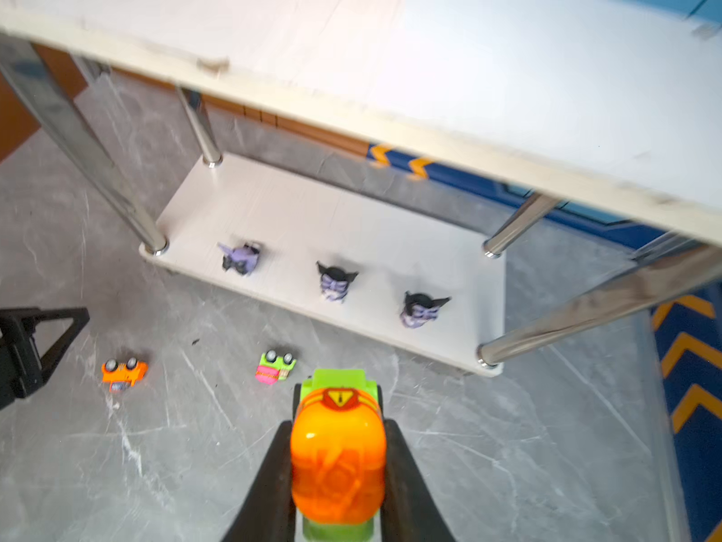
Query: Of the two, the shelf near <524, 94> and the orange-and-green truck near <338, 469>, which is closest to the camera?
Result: The orange-and-green truck.
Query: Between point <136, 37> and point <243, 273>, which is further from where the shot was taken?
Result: Point <243, 273>.
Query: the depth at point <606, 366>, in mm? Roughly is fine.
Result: Roughly 509 millimetres.
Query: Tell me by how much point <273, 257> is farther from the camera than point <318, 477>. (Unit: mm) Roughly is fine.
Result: Roughly 343 millimetres.
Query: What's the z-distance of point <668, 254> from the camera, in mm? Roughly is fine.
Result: Roughly 204 millimetres.
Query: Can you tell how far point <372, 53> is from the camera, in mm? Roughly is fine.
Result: Roughly 163 millimetres.
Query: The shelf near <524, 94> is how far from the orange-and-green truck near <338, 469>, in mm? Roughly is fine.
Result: Roughly 188 millimetres.
